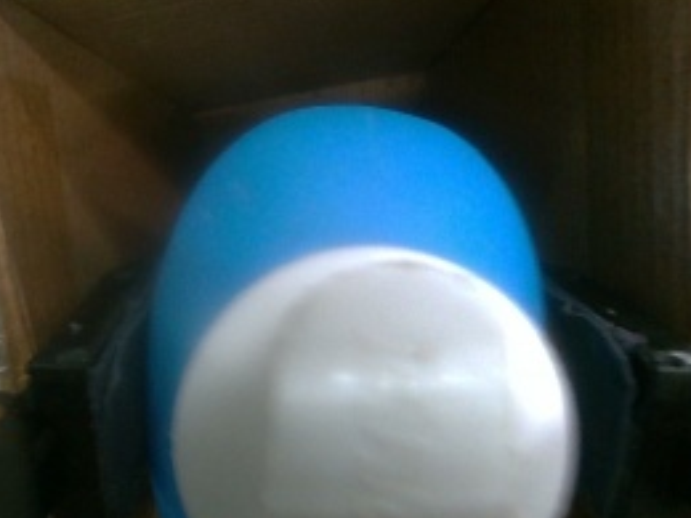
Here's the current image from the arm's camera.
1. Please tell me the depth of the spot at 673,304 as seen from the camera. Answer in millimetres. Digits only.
73
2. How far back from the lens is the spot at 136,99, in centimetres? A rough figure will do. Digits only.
14
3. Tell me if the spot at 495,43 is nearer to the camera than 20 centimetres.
yes
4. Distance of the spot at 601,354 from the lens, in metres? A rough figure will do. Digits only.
0.08
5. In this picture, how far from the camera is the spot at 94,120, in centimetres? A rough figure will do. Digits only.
11
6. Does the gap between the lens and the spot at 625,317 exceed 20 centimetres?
no
